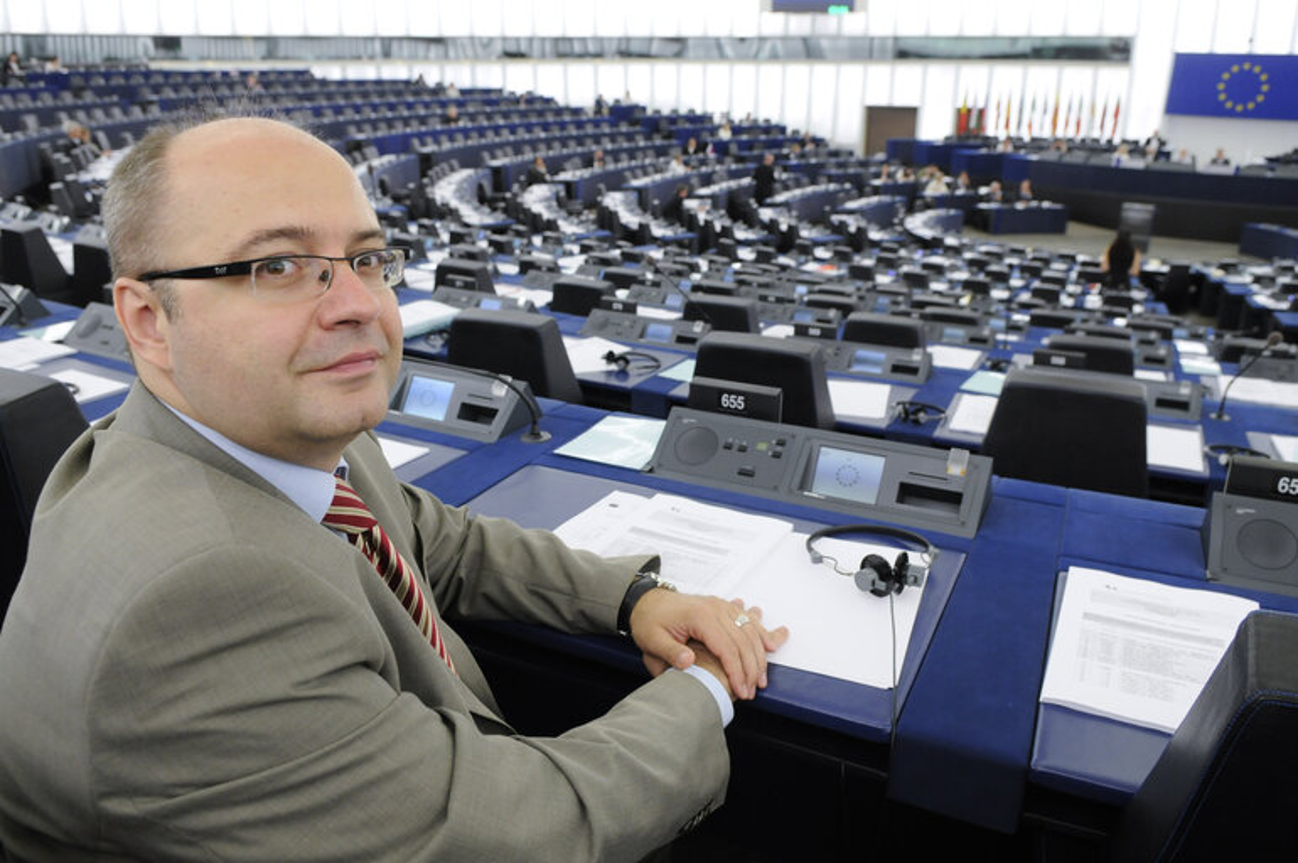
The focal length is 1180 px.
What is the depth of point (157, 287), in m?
0.770
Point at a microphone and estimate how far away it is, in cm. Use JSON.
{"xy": [523, 396], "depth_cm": 149.3}
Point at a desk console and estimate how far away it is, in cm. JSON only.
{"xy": [828, 469], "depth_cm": 130.5}
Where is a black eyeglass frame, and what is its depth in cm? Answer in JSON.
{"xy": [250, 263], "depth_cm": 76.8}
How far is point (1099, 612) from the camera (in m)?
1.044
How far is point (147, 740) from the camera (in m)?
0.674
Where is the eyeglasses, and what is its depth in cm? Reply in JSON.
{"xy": [299, 273], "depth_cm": 78.9}
